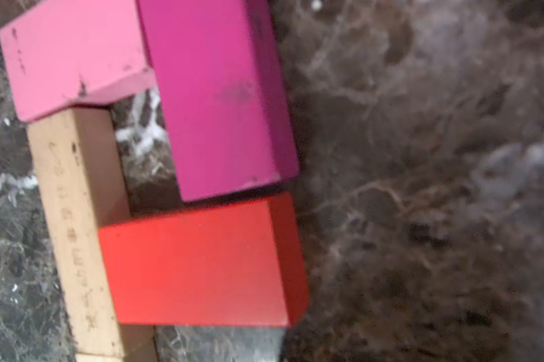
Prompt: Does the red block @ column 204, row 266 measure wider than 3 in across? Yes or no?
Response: no

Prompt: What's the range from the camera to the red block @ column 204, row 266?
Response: about 3.5 in

